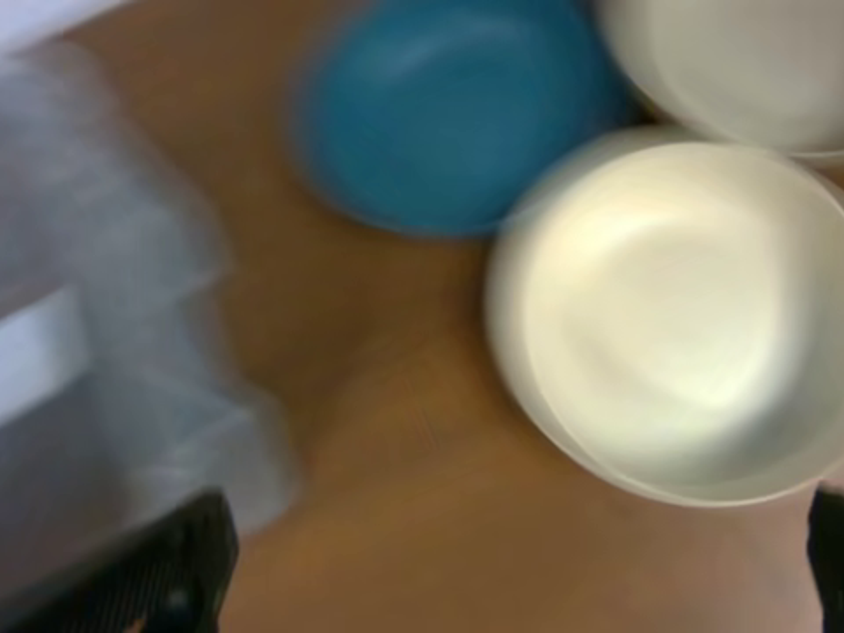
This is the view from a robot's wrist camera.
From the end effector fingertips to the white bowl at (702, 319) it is 28.2 centimetres.
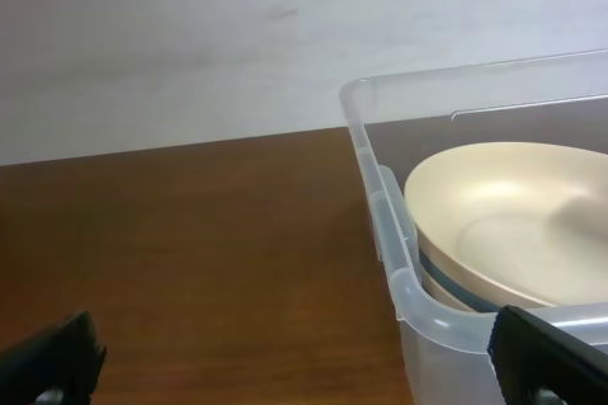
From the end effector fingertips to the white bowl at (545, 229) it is 30.0 centimetres.
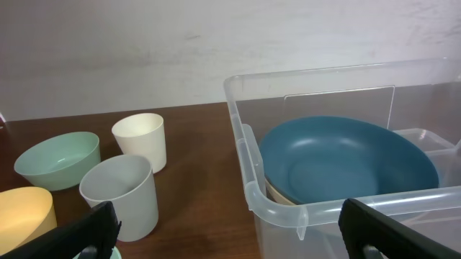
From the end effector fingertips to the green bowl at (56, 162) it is 44.7 centimetres.
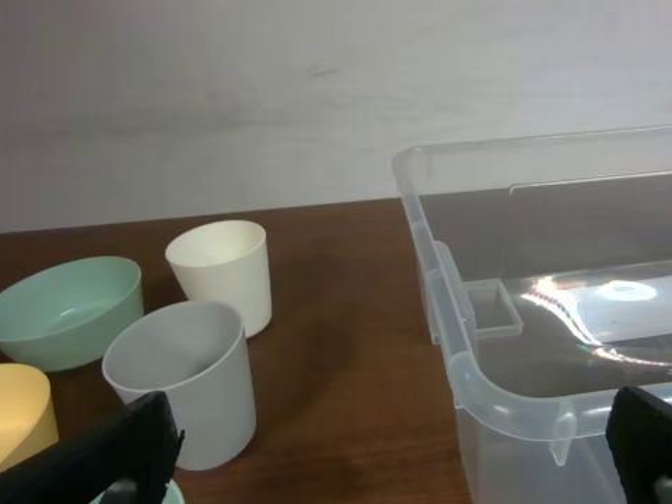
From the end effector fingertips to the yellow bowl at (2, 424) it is 35.2 centimetres.
